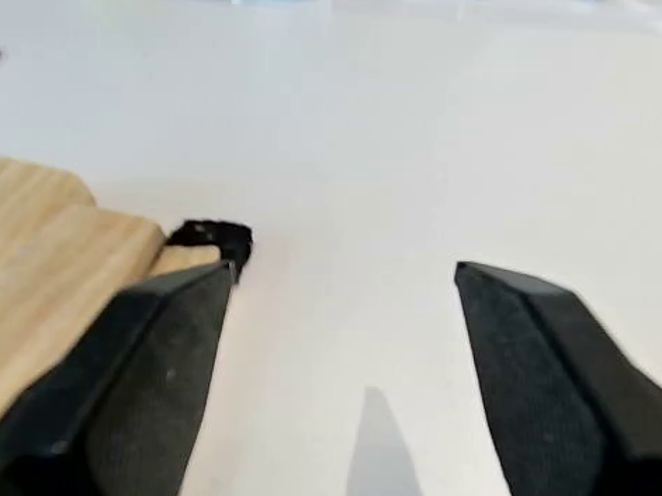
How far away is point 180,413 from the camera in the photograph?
0.243 ft

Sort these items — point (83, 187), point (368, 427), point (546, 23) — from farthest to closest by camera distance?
point (546, 23) > point (83, 187) > point (368, 427)

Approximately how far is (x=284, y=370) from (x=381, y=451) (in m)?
0.035

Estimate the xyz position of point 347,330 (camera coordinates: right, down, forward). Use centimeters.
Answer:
(0.5, 2.6, 13.5)

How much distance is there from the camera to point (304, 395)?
119 millimetres

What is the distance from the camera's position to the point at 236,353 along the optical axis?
0.127 m

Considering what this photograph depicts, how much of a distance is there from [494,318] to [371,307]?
6.4 centimetres

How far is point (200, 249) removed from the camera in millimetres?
146

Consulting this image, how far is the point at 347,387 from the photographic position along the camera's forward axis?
121 mm

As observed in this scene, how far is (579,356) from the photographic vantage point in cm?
5.9

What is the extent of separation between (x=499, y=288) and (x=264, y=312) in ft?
0.265

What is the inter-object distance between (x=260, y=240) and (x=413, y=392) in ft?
0.256

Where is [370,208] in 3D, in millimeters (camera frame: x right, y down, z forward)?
(16, -16, 178)

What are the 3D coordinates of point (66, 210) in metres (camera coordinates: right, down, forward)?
(-0.086, -0.012, 0.140)

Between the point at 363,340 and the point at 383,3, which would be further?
the point at 383,3

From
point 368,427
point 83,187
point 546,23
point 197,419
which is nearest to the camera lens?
point 197,419

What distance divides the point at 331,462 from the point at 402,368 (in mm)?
35

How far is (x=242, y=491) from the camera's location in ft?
0.331

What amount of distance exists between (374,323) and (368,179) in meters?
0.078

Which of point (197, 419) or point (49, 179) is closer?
point (197, 419)

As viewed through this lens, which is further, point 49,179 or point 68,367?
point 49,179

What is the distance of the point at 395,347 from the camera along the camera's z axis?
5.18 inches

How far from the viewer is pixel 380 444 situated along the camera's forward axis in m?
0.110
